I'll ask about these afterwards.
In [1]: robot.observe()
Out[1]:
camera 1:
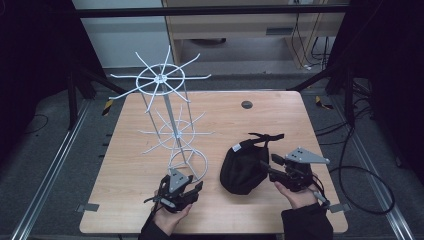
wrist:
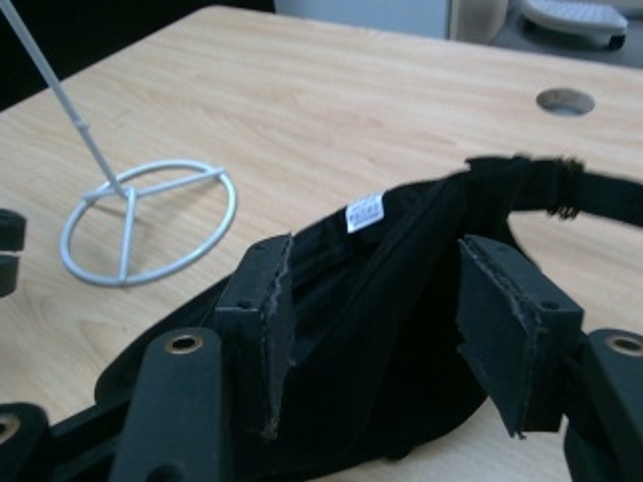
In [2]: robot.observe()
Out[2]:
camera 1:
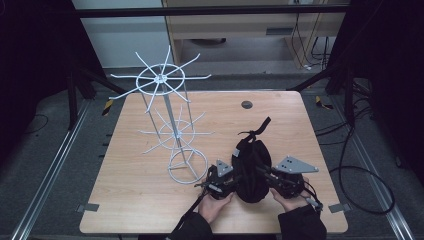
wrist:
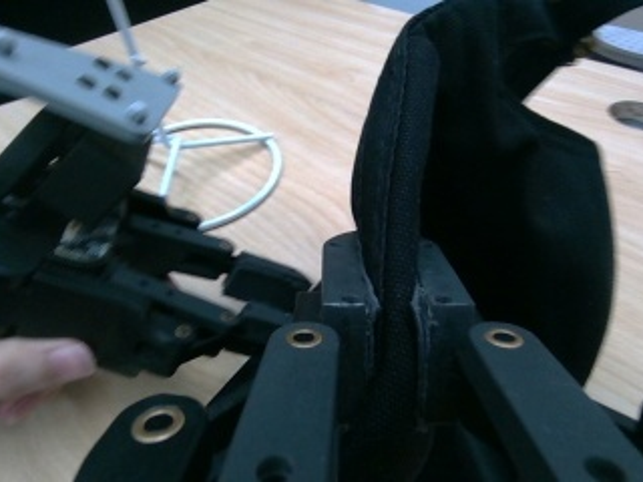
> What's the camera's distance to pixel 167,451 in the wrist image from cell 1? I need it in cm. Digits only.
4.9
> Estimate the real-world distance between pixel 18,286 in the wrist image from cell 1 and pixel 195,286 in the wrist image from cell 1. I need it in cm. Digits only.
13.3
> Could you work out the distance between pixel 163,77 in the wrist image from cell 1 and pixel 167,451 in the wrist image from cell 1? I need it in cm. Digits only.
55.6
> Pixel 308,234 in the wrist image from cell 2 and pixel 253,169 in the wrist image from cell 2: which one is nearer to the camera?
pixel 308,234 in the wrist image from cell 2
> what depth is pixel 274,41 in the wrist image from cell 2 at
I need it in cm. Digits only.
50.3
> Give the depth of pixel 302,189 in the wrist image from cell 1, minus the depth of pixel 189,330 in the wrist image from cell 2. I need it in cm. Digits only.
19.1
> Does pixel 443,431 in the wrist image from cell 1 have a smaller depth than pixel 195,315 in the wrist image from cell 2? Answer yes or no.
no
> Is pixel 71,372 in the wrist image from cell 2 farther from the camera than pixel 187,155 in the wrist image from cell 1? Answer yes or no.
no
